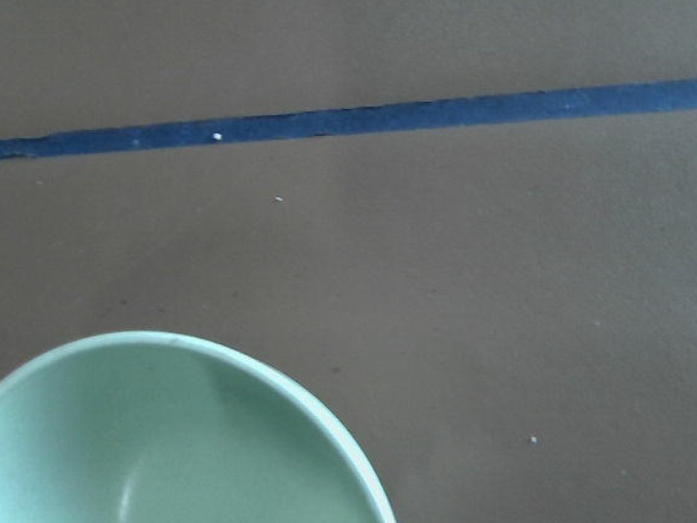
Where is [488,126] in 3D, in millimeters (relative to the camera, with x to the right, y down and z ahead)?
(48, -46, 195)

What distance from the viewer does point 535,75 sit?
193 millimetres

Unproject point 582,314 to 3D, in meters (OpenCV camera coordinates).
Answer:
(0.078, 0.018, 0.188)

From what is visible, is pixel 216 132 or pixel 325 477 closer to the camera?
pixel 325 477

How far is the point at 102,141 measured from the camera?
0.718 feet

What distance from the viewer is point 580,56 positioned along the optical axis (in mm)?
190

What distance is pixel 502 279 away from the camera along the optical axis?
0.633 feet

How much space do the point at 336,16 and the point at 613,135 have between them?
10.4 centimetres

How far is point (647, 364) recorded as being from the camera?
0.185 meters

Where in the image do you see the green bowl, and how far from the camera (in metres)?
(141, 469), 0.189 metres

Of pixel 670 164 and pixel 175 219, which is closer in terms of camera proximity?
pixel 670 164

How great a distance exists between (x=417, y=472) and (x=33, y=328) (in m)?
0.157

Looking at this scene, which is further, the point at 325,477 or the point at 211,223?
the point at 211,223

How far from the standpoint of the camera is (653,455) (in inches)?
7.22

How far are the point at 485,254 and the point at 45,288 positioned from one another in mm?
169

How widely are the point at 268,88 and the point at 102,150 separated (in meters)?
0.070

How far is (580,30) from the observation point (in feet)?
0.625

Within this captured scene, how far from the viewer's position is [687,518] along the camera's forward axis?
0.594 feet
